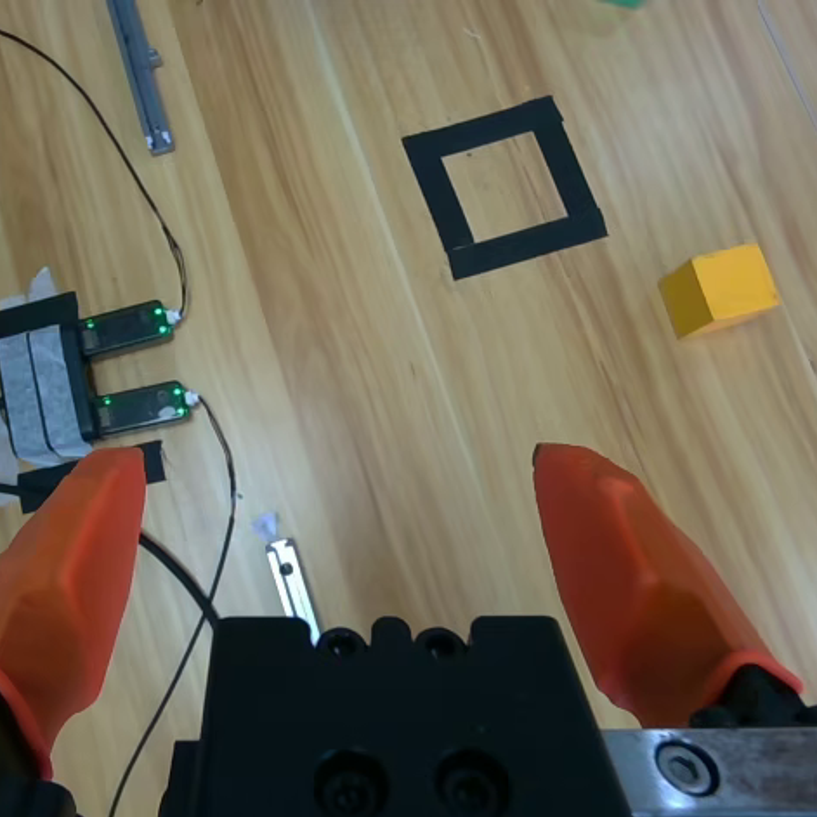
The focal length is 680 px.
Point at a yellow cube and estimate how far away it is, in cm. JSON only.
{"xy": [717, 288], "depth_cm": 37.8}
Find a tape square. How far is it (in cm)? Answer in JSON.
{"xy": [505, 189], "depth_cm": 43.1}
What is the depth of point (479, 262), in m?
0.424
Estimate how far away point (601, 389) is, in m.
0.411
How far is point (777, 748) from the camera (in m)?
0.075
